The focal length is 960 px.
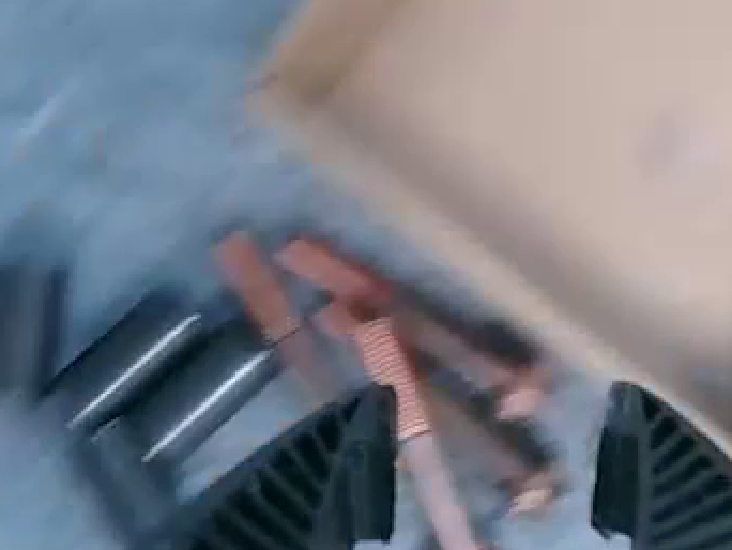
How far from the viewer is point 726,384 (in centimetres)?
23.9

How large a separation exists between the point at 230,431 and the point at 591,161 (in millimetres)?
114

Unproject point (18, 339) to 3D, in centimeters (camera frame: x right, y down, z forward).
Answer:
(-8.1, 1.5, 23.9)

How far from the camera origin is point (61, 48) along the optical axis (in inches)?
10.11

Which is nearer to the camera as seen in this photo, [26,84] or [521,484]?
[521,484]

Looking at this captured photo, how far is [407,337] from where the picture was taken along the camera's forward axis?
0.782ft

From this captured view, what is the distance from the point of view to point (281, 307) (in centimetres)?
24.2

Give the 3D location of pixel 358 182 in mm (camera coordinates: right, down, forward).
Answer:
(-2, -19, 199)

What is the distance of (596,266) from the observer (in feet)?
0.797

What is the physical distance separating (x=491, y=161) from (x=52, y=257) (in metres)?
0.113

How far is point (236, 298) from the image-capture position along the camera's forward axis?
0.250 m

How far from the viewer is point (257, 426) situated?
24.8 centimetres

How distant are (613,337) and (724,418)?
0.035 metres

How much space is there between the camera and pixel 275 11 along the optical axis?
0.254m

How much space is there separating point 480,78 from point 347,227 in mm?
52

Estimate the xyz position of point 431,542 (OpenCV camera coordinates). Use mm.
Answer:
(16, 67, 244)

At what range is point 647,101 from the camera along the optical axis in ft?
0.801

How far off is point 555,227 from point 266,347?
0.078 metres

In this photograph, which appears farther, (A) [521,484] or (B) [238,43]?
(B) [238,43]
